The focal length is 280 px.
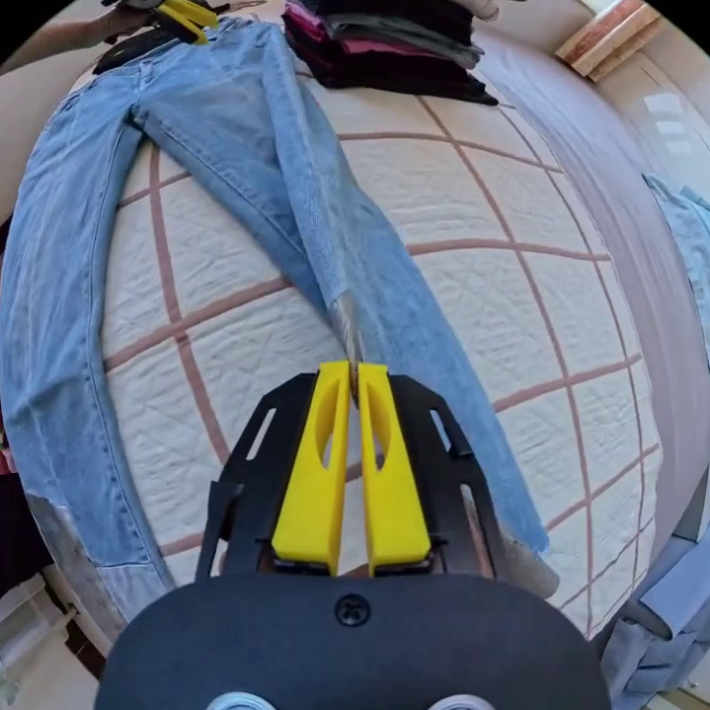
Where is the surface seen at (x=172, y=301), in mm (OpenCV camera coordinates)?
(-203, -67, 272)

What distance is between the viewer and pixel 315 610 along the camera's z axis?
0.125 ft

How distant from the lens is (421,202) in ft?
1.146

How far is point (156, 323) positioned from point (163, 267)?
0.069 meters

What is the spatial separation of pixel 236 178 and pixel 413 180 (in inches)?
9.26

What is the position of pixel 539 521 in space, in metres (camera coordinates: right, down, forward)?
(0.269, 0.227, 0.293)

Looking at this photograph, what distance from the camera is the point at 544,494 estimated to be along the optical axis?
1.006 ft

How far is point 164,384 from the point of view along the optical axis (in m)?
0.256

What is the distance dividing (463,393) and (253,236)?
12.17 inches

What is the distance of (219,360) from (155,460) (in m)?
0.132

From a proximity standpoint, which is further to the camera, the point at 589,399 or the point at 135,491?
the point at 589,399

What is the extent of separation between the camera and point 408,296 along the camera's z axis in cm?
32.6

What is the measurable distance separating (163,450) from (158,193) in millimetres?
334

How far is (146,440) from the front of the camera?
241mm

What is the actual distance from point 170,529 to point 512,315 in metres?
0.502

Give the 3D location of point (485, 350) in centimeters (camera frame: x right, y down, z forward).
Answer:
(16.2, -1.0, 32.5)

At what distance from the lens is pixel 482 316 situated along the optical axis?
1.091 feet

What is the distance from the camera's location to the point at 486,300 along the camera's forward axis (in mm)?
338

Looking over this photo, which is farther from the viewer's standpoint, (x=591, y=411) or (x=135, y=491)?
(x=591, y=411)

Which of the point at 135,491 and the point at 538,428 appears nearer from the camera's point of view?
the point at 135,491

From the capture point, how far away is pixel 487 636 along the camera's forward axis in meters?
0.031
